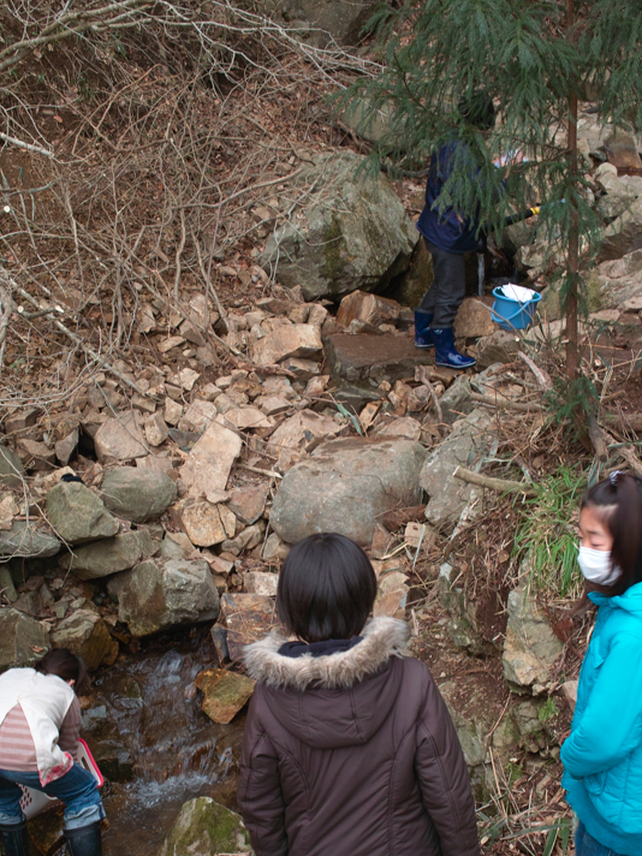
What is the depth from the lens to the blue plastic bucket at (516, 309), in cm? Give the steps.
Opposite edges: (491, 306), (536, 306)
Physical size across the line of sight ~ 30.0 cm
Size in the image = 536 - 491 = 45 px
Focal length ~ 800 px
Depth = focal length * physical size / size in the image = 800 * 30.0 / 45 = 533.3 cm
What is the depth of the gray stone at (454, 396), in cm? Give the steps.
Opposite edges: (454, 377), (454, 421)
Physical size across the line of sight ~ 31.0 cm
Size in the image = 421 - 377 = 44 px
Depth = focal length * physical size / size in the image = 800 * 31.0 / 44 = 563.6 cm
